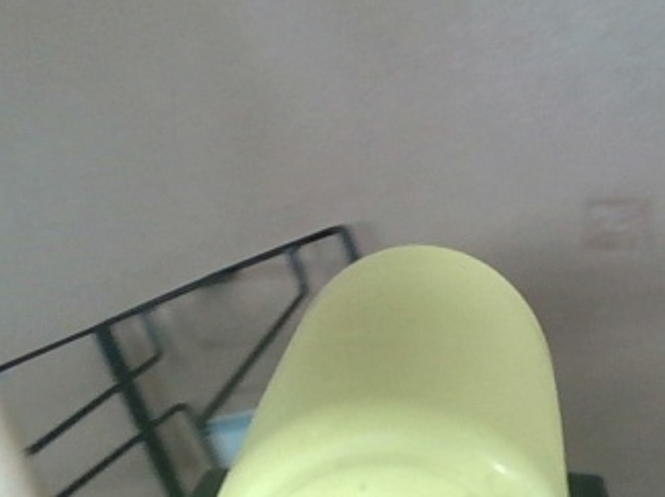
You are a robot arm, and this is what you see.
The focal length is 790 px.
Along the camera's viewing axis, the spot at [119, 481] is 16.5 in out.
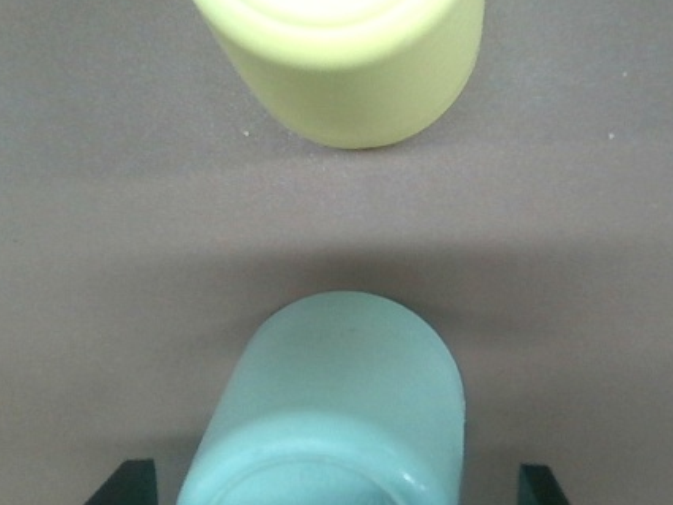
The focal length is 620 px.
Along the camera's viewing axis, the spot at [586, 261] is 7.3 in out.
